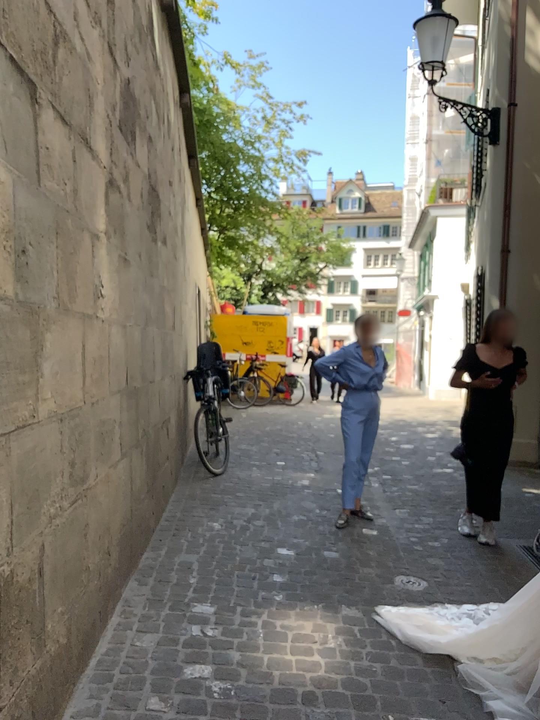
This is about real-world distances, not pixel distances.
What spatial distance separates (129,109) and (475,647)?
3.16 metres

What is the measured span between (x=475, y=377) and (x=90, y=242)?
282cm

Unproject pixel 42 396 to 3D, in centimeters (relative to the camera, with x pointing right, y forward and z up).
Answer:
(-70, 186, -12)

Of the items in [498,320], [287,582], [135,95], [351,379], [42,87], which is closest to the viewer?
[42,87]

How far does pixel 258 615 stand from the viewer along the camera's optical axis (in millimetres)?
2865

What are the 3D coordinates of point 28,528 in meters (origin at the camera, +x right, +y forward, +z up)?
(-0.70, 1.74, -0.49)

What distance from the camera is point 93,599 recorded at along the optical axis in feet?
8.12

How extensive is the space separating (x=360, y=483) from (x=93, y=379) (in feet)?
8.91

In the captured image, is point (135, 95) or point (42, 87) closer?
point (42, 87)

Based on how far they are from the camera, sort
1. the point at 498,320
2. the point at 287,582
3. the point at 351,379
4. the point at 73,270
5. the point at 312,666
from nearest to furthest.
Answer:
the point at 73,270
the point at 312,666
the point at 287,582
the point at 498,320
the point at 351,379

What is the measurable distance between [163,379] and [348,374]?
1.40m

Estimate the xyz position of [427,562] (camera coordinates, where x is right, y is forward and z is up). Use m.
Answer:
(0.96, 3.74, -1.26)

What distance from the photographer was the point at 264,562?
11.7ft

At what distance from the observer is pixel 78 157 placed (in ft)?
7.58

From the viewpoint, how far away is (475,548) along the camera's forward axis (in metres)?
4.09

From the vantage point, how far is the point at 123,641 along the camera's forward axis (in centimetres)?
256

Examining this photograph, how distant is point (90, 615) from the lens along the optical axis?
2.43m

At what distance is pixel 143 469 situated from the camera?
12.2 ft

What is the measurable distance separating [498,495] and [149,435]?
2427mm

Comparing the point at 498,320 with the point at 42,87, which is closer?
the point at 42,87

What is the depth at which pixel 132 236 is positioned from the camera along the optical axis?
11.4ft

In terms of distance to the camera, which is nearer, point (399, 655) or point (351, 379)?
point (399, 655)

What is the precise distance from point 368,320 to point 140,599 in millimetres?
2696
